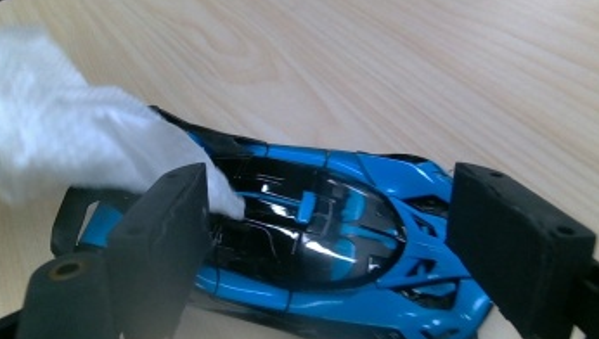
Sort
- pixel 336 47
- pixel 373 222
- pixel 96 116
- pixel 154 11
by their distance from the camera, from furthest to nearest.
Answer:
pixel 154 11, pixel 336 47, pixel 373 222, pixel 96 116

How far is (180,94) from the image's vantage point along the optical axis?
20.9cm

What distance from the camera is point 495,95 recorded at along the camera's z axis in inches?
7.08

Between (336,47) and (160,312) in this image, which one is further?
(336,47)

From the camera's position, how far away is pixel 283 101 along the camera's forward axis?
0.641ft

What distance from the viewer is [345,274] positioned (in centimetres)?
11.7

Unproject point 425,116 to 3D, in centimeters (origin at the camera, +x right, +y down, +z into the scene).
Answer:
(5.9, -2.5, 17.8)

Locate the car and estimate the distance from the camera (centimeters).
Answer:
(319, 234), 11.9 centimeters

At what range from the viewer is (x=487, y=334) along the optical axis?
124mm

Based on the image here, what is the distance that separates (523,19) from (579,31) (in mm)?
27

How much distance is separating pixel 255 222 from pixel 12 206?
0.457ft

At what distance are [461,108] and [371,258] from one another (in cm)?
9.9

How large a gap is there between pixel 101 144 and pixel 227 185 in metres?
0.04

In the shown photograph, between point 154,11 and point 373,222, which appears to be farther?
point 154,11

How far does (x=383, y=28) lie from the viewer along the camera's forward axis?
219 mm

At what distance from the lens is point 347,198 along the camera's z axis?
13.1cm

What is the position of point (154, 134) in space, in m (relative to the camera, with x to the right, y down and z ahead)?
(-0.042, -0.010, 0.109)

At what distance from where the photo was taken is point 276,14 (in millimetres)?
240

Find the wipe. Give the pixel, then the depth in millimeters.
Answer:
(33,139), 115 millimeters
